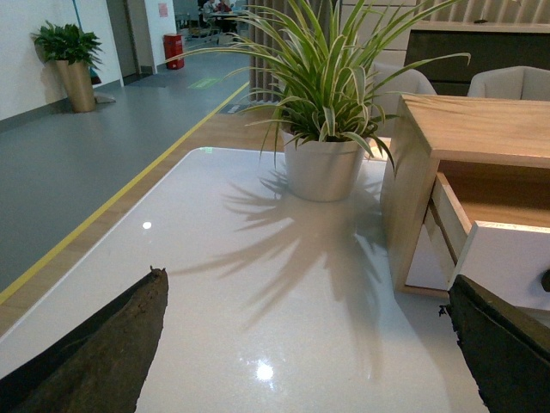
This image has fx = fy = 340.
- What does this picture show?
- It shows a glossy white table holding a potted plant and a wooden cabinet with an open drawer, in an indoor space with another potted plant in the background.
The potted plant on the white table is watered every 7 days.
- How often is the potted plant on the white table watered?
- It is watered every 7 days.
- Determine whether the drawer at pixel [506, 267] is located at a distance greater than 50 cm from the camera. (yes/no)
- no
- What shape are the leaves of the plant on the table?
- Long, thin and pointed
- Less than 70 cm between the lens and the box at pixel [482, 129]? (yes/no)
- yes
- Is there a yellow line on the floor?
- Yes, a yellow line runs along the floor.
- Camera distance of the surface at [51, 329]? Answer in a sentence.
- The camera is separated from the surface at [51, 329] by 42 cm.
